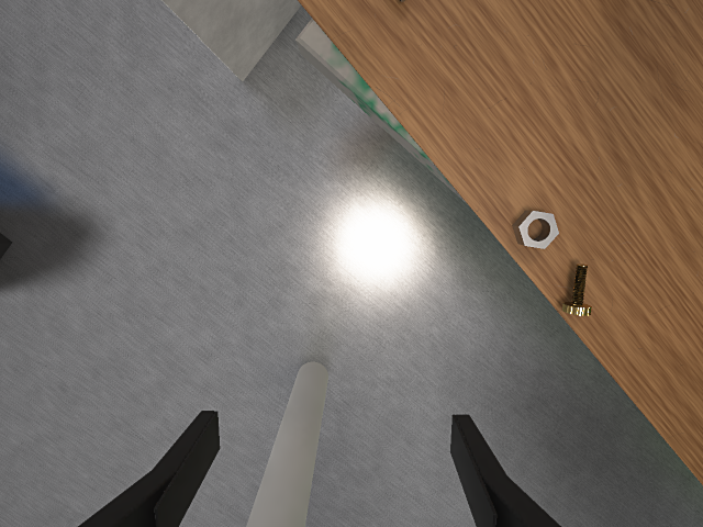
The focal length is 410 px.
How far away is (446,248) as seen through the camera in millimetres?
1121

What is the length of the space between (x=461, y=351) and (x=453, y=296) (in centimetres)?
16.4

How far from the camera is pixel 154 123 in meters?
1.078

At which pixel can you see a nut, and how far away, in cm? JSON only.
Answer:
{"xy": [546, 228], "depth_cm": 22.5}

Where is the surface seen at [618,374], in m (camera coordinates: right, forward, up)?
(0.160, 0.244, -0.067)

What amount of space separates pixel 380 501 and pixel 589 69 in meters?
1.323

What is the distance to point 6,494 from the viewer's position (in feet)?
4.132

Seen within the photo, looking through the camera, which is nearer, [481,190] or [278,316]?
[481,190]

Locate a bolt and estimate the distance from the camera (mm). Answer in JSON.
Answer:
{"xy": [578, 294], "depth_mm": 227}

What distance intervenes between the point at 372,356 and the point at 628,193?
0.999m

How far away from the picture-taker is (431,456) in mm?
1221

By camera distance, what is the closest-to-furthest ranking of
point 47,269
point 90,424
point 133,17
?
point 133,17 < point 47,269 < point 90,424

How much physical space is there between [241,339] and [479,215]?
1047mm

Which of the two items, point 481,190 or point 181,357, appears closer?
point 481,190

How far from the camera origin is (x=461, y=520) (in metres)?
1.254

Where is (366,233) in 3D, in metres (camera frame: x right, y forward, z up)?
(0.041, 1.117, 0.083)

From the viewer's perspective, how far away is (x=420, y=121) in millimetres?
222

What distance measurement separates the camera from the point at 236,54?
93.0 cm

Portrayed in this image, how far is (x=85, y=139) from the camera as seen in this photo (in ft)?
3.566
